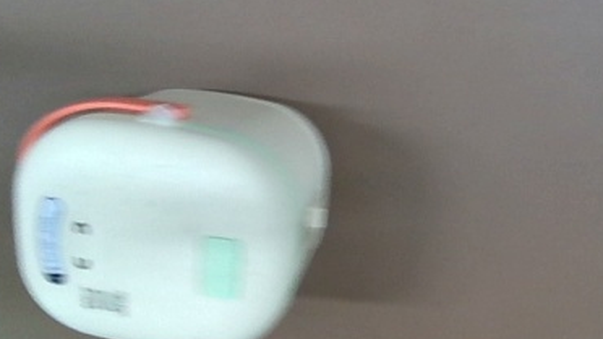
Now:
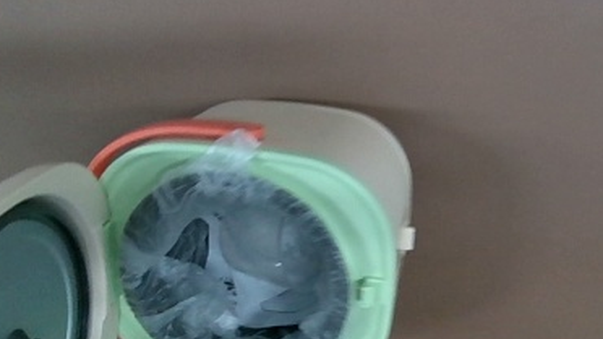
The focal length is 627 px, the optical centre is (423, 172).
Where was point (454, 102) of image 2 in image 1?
[369, 102]
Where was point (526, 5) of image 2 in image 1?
[433, 19]
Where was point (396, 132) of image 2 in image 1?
[318, 125]
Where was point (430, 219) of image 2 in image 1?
[350, 207]
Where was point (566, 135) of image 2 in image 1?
[467, 136]
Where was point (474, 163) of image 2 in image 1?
[385, 157]
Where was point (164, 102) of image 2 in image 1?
[108, 88]
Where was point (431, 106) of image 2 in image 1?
[349, 104]
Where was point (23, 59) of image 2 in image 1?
out of view
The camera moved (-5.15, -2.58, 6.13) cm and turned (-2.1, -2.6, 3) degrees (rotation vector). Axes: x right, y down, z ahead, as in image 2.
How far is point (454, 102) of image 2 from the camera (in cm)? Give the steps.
In image 1: (369, 102)
Lens distortion: small
Without the rotation = (369, 102) rotated by (2.1, 2.6, -3) degrees = (393, 81)
Parallax in x = 393 - 454 = -61 px
Pixels from centre = 393 - 423 = -30 px
Depth = (focal length * move right - pixels from centre * move ahead) / parallax = (627 * (-5.15) - (-30) * 6.13) / (-61) = (-3229.05 - (-183.9)) / (-61) = -3045.15 / (-61) = 49.9 cm
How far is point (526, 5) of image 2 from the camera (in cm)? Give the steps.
In image 1: (433, 19)
Lens distortion: small
Without the rotation = (433, 19) rotated by (2.1, 2.6, -3) degrees = (453, -7)
Parallax in x = 453 - 526 = -73 px
Pixels from centre = 453 - 423 = 30 px
Depth = (focal length * move right - pixels from centre * move ahead) / parallax = (627 * (-5.15) - 30 * 6.13) / (-73) = (-3229.05 - 183.9) / (-73) = -3412.95 / (-73) = 46.8 cm
